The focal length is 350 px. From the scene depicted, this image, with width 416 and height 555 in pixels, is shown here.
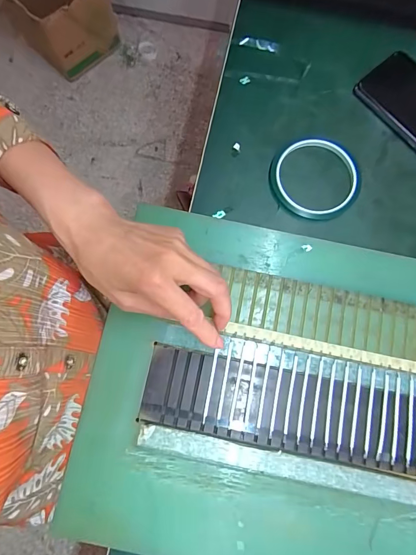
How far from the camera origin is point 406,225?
345mm

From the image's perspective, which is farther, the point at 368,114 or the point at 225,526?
the point at 368,114

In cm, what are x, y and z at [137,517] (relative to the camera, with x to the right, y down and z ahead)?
(-5.9, 20.0, 28.9)

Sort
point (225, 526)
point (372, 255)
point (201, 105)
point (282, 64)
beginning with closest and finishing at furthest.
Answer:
point (225, 526) < point (372, 255) < point (282, 64) < point (201, 105)

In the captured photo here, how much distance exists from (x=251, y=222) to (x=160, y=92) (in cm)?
105.1

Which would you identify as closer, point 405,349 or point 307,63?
point 405,349

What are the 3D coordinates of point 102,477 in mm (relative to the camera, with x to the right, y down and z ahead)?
(-89, 169, 294)

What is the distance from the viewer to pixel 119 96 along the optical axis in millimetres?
1211

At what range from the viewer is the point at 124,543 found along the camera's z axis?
0.29m

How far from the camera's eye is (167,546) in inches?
11.31

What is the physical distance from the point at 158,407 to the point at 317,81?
370 millimetres

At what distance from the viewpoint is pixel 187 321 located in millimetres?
261

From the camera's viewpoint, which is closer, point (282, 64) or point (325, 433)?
point (325, 433)

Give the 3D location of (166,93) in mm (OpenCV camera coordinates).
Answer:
(-143, -638, 1195)

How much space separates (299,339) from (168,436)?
0.14 m

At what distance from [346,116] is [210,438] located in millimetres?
352

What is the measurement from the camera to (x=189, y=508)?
0.29 metres

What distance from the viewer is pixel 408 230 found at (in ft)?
1.12

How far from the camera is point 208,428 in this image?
0.999 feet

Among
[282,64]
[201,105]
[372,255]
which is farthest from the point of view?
[201,105]

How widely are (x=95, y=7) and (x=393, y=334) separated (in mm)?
1195

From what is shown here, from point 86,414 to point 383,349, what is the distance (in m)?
0.27

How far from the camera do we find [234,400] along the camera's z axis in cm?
30.9
